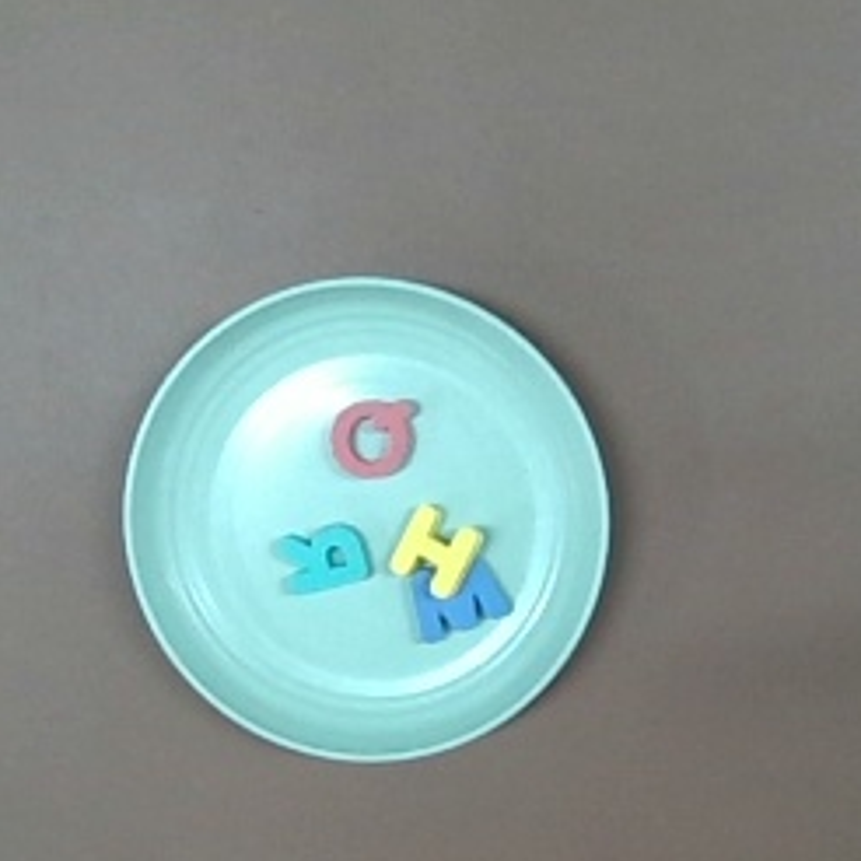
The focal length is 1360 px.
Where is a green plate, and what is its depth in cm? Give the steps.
Location: (271, 477)
Opposite edges: (127, 521), (607, 521)
Apparent size = 607 - 127 = 480 px
Physical size ≈ 19.7 cm
Distance = focal length * physical size / apparent size = 1360 * 19.7 / 480 = 55.8 cm
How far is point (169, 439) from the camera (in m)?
0.562
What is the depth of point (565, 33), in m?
0.537
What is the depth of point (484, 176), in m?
0.549
